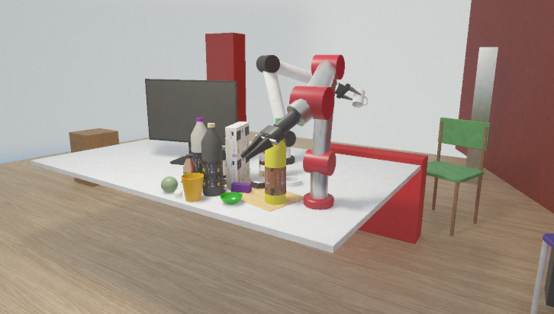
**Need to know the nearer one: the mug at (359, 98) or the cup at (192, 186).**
The cup.

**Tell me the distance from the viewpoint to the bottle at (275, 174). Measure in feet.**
4.8 feet.

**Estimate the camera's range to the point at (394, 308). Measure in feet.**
6.5 feet.

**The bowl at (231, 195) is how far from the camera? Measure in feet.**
5.1 feet.

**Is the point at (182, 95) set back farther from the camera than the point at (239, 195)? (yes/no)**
Yes.

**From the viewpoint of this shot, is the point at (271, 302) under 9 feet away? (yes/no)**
Yes.

